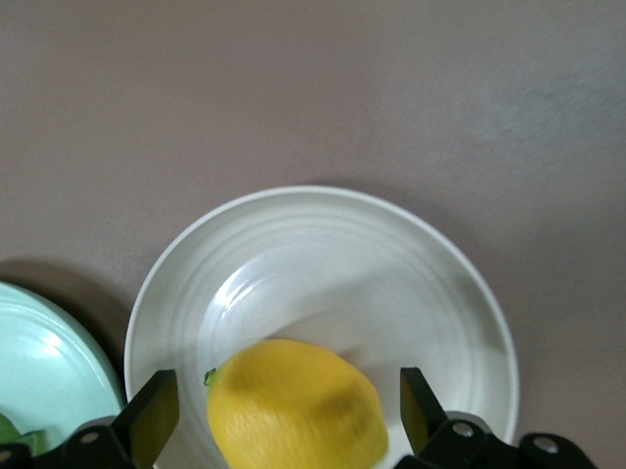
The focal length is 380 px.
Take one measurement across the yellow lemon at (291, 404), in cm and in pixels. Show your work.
Actual size ≈ 7.9 cm
Opposite edges: (207, 404), (380, 404)
Size in pixels = 380 − 207 = 173 px
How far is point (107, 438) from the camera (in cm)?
10.2
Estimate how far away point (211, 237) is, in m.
0.194
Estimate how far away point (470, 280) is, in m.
0.178
